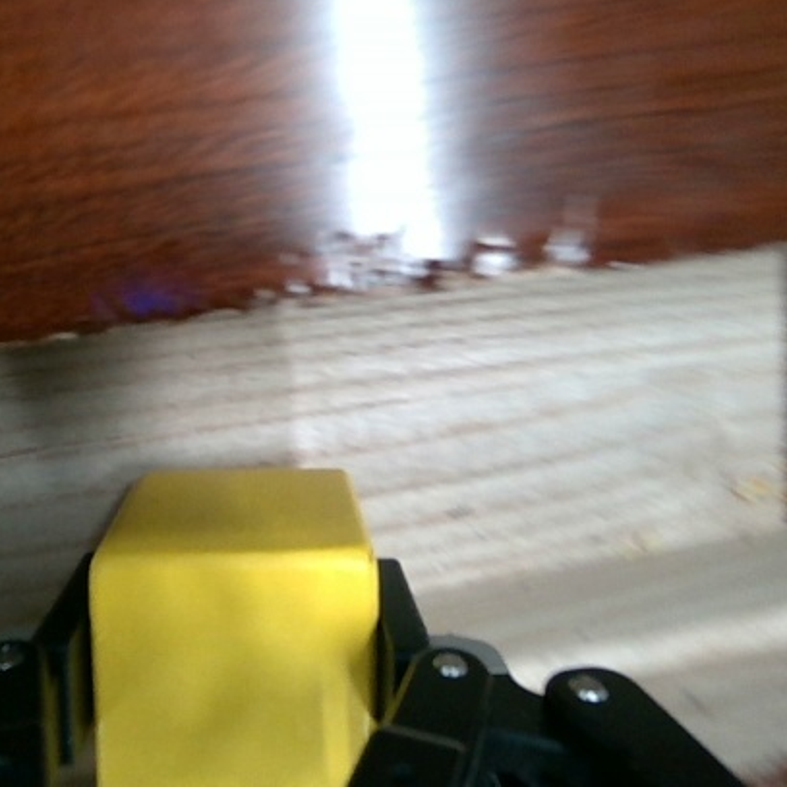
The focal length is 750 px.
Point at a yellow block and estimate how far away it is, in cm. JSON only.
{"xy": [234, 579], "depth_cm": 12.9}
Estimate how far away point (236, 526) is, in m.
0.142
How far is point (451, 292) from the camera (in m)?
0.200
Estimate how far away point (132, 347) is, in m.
0.190
